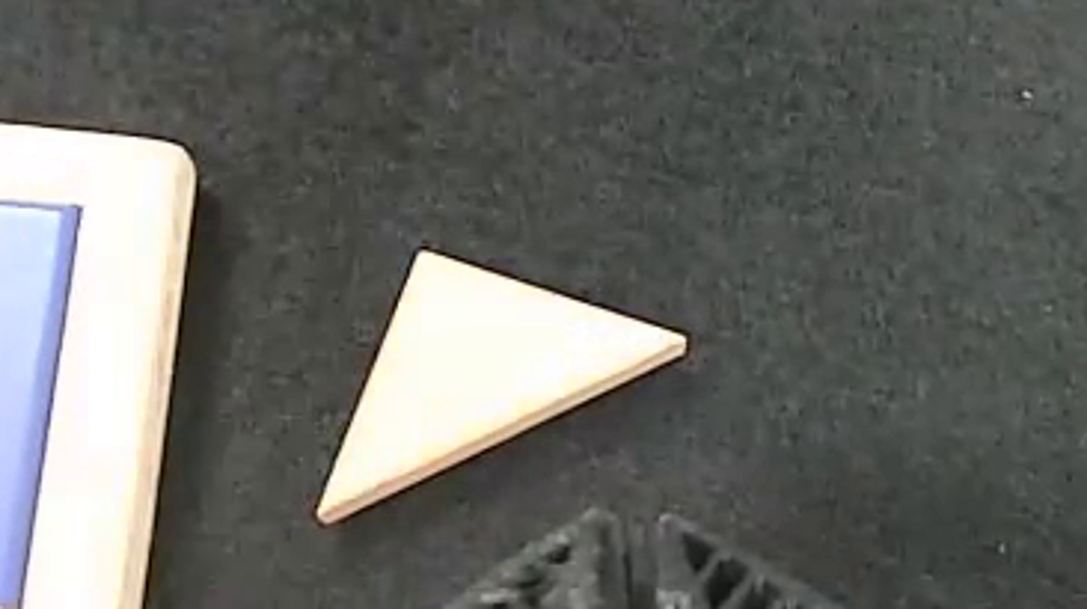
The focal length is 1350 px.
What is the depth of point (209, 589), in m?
0.160
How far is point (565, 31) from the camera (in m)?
0.186
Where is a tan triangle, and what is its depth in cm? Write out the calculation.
Position in the image: (497, 375)
Opposite edges: (419, 254), (507, 439)
Apparent size = √((507 − 419)² + (439 − 254)²) = 205 px
Physical size ≈ 2.6 cm
Depth = focal length × physical size / apparent size = 1350 × 2.6 / 205 = 17.1 cm
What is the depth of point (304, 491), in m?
0.165
